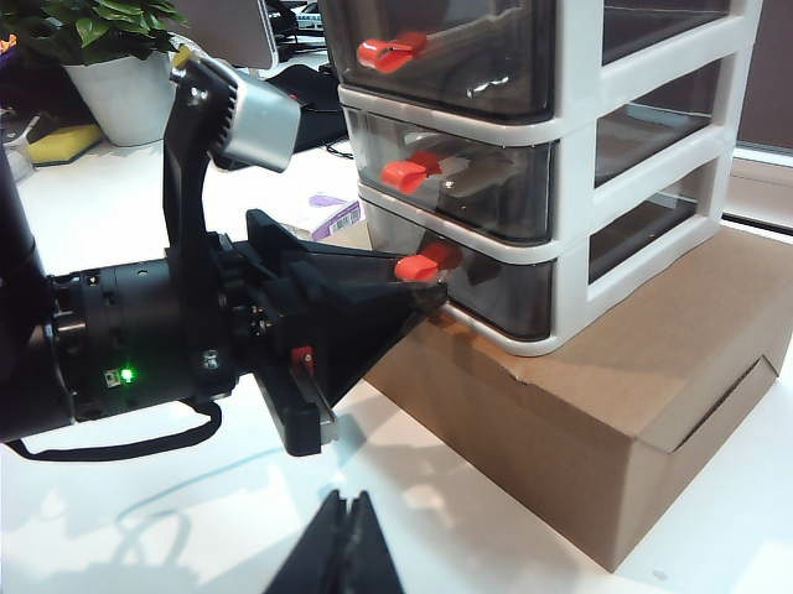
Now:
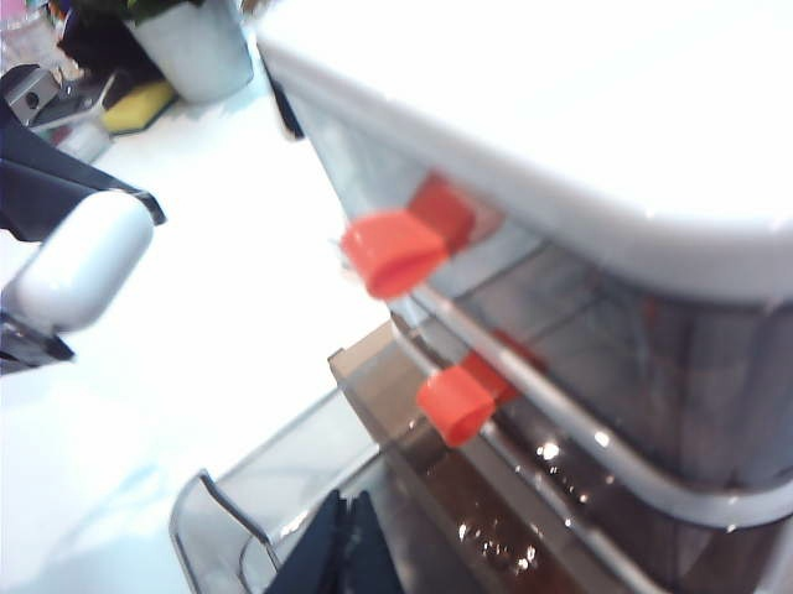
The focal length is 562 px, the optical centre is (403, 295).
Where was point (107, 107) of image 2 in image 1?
[30, 140]
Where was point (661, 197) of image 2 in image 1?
out of view
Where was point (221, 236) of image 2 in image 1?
[162, 234]
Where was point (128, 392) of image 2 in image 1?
hidden
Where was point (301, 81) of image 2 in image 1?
out of view
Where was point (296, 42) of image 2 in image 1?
out of view
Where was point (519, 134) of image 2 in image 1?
out of view
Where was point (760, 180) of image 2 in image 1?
out of view
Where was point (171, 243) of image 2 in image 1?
[111, 240]
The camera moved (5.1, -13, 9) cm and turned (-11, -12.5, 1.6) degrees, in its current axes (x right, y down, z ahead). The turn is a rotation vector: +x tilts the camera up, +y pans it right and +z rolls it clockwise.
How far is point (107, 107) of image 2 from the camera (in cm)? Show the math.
In image 1: (30, 140)
Lens distortion: small
Corrected for the turn = (30, 140) rotated by (11, 12.5, -1.6) degrees = (163, 50)
Parallax in y = 50 - 107 = -57 px
Pixels from centre = 50 - 295 = -245 px
Depth = (focal length * move down - pixels from centre * move ahead) / parallax = (562 * (-13) - (-245) * 9) / (-57) = (-7306 - (-2205)) / (-57) = -5101 / (-57) = 89.5 cm
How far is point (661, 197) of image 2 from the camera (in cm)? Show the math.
In image 1: out of view, so can't triangulate
Depth by eye: about 5.4 cm
